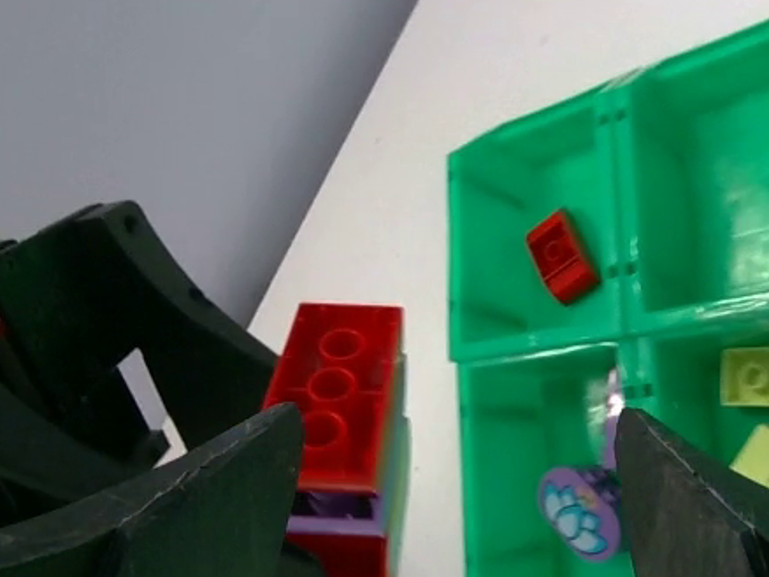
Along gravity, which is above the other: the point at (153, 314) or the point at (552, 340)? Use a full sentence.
Of the point at (153, 314) and the point at (552, 340), the point at (153, 314) is higher.
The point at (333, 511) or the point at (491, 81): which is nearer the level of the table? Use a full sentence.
The one that's lower is the point at (491, 81).
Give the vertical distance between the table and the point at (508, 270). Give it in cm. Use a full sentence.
Relative to the table, the height of the point at (508, 270) is 3.1 cm.
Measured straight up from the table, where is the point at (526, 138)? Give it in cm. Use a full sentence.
Relative to the table, the height of the point at (526, 138) is 3.5 cm.
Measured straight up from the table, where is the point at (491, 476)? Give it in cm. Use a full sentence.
Relative to the table, the height of the point at (491, 476) is 6.2 cm.
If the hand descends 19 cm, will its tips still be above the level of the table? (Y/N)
Y
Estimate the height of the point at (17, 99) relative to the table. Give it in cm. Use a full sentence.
Measured up from the table, the point at (17, 99) is at 24.4 cm.
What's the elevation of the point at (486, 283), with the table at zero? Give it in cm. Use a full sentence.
The point at (486, 283) is 5.7 cm above the table.
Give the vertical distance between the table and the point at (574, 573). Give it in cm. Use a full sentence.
Measured up from the table, the point at (574, 573) is at 0.0 cm.
